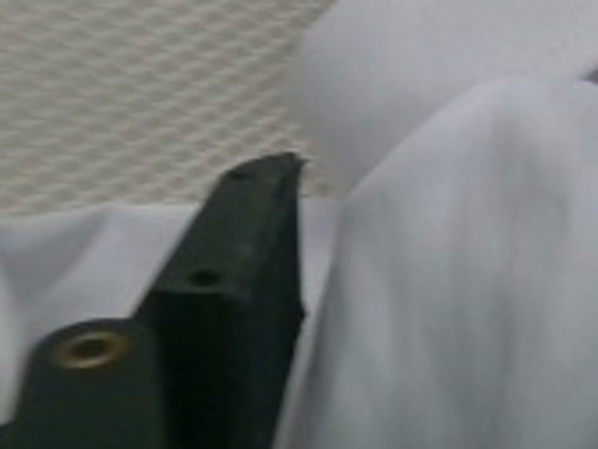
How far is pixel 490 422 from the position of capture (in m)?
0.078

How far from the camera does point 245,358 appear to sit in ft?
0.252

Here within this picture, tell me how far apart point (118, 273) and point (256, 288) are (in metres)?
0.074

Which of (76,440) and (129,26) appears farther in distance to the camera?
(129,26)

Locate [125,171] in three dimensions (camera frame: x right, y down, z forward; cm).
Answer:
(-3.7, -1.2, 17.2)

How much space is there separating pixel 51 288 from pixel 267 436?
0.076 m

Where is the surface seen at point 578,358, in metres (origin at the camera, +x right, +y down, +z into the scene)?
(0.027, 0.013, 0.073)

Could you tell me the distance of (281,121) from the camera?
181 mm

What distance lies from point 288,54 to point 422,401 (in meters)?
0.125

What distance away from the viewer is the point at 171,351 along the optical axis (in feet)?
0.252

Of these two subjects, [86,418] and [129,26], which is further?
[129,26]

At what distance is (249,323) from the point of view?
77 millimetres

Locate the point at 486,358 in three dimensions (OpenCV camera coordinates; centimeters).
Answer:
(2.0, 1.4, 7.9)

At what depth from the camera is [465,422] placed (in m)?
0.080

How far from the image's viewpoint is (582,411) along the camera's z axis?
0.239 feet

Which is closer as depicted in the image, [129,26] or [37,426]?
[37,426]

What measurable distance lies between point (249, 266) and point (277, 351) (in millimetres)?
14

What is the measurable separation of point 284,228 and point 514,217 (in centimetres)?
2.7

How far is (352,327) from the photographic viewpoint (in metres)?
0.087

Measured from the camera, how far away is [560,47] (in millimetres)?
97
